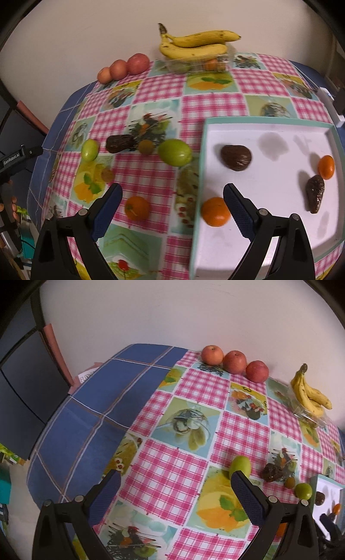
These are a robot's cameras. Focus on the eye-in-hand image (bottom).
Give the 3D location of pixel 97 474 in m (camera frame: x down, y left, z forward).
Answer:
(0.085, 0.152, 0.218)

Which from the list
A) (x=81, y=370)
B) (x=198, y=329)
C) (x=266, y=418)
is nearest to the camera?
(x=266, y=418)

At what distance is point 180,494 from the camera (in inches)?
8.02

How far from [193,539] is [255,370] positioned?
1.455 feet

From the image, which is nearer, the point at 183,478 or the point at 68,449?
the point at 183,478

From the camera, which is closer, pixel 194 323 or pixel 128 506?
pixel 128 506

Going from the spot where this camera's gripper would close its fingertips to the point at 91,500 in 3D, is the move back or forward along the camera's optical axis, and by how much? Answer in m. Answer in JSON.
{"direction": "back", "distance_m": 0.068}

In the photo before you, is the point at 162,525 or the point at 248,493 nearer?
the point at 248,493

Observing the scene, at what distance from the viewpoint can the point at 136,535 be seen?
16.5 cm

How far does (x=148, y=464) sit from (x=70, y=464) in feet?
0.620

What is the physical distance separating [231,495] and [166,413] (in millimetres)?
209

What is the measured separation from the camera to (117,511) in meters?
0.185

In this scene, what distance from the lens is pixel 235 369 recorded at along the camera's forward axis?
13.30 inches

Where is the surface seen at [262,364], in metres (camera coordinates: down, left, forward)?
(-0.207, -0.270, 0.303)

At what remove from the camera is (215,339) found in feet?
1.203

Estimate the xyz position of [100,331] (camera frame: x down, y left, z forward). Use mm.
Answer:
(-536, 400, 475)

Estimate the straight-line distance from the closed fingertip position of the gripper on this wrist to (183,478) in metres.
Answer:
0.100

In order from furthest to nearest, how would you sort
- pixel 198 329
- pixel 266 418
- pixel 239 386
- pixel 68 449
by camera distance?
pixel 198 329 > pixel 239 386 > pixel 266 418 > pixel 68 449

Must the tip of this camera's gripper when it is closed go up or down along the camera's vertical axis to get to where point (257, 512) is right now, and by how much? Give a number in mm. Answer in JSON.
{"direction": "down", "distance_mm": 17}

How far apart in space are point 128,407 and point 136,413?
1.23 inches

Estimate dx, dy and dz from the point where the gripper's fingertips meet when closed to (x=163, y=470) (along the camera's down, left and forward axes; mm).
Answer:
(34, 19, 95)

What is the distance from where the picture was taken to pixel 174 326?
381mm

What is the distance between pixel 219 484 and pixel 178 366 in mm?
340

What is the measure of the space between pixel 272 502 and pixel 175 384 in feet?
1.059

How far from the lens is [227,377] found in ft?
1.149

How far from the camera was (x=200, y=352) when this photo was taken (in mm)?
427

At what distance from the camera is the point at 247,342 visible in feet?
1.045
